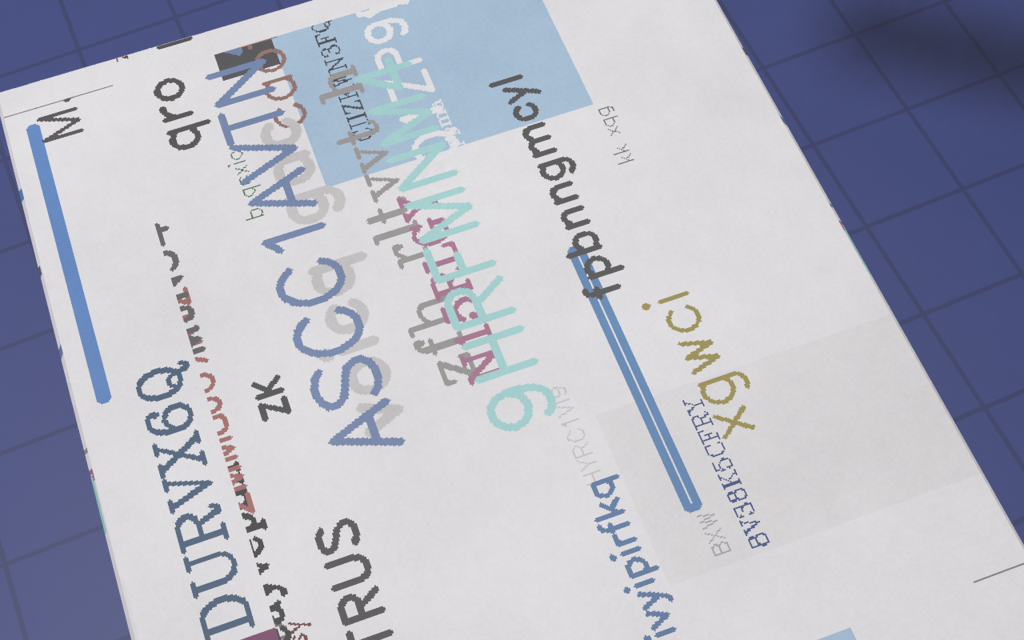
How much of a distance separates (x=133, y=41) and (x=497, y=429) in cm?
17.2

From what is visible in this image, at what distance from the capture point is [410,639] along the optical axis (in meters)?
0.290

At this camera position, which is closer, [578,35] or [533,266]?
[533,266]

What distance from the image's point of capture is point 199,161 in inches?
13.59

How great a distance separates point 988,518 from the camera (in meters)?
0.298

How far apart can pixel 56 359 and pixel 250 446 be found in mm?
83

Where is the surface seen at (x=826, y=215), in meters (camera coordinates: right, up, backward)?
(0.066, 0.022, -0.333)

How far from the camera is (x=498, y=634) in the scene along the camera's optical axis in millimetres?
290

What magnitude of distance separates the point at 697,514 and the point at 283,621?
8.0 centimetres

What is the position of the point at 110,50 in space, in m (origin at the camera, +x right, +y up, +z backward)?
(-0.105, 0.070, -0.416)

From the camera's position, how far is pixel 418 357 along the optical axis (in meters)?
0.319

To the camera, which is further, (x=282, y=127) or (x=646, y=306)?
(x=282, y=127)

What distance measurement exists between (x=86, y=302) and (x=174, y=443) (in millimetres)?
39

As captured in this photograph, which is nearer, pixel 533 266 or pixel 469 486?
pixel 469 486

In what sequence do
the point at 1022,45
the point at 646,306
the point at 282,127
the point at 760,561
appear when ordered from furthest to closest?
the point at 1022,45
the point at 282,127
the point at 646,306
the point at 760,561

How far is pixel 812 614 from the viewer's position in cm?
29.0

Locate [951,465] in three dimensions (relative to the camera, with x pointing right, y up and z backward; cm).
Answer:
(8.4, -2.8, -30.4)

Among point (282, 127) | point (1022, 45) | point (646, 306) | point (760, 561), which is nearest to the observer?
point (760, 561)

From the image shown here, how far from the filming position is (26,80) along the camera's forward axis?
412mm

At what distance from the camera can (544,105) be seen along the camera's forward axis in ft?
1.148

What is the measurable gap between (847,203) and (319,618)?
17.0 cm

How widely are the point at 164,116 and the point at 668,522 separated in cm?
14.5

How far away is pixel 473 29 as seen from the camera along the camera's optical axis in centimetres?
36.1
